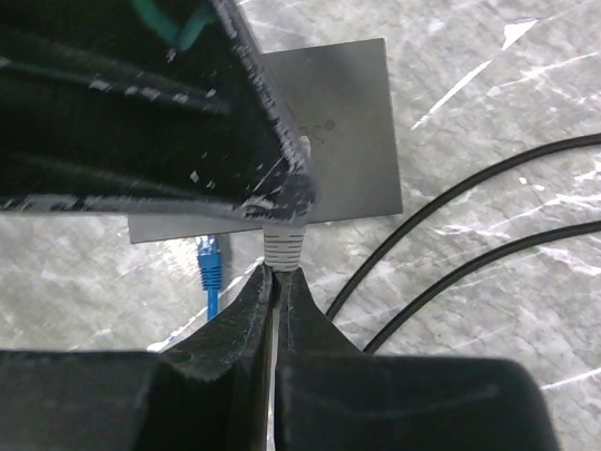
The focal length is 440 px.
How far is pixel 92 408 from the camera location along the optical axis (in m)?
0.031

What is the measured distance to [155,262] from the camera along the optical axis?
0.916 feet

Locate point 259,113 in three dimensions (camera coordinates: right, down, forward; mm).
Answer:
(-8, -22, 85)

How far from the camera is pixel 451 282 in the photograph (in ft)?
0.878

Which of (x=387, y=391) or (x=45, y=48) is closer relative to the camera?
(x=387, y=391)

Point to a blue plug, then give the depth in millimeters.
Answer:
[208, 261], 261 millimeters

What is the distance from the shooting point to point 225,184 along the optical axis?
9.1 centimetres

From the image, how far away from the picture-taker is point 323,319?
0.098m

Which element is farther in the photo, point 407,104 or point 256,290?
point 407,104

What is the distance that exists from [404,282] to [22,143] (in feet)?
0.765

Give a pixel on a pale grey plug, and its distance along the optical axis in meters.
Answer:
(284, 244), 0.132 meters

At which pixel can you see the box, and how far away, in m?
(342,125), 0.246 m

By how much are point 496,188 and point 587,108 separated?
72 mm

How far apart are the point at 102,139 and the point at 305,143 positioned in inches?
6.70

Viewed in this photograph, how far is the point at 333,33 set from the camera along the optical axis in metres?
0.271

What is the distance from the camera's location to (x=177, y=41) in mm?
72

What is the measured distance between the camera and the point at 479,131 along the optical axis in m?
0.268

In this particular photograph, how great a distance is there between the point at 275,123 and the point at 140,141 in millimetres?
26

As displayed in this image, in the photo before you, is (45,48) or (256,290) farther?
(256,290)

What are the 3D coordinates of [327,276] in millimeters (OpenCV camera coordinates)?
(17, 32, 274)
